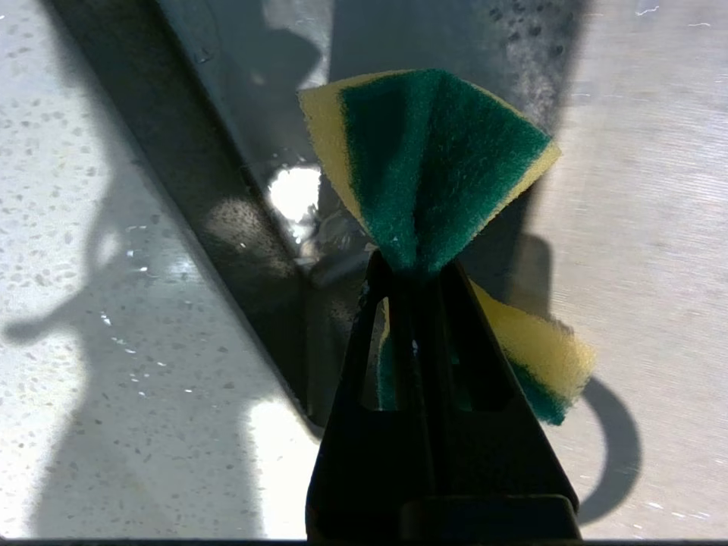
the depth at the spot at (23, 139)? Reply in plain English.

It's about 0.210 metres away.

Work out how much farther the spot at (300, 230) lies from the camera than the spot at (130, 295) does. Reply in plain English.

Depth difference is 0.204 metres.

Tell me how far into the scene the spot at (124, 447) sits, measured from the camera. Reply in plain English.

Roughly 0.249 metres from the viewpoint.

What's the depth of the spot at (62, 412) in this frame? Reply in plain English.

0.241 metres.

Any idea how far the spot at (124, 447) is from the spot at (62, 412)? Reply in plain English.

roughly 0.034 metres

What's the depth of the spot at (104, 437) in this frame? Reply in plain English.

Maybe 0.246 metres.

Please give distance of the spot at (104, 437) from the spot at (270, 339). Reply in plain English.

approx 0.096 metres

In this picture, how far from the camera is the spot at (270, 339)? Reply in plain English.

The depth is 0.255 metres.

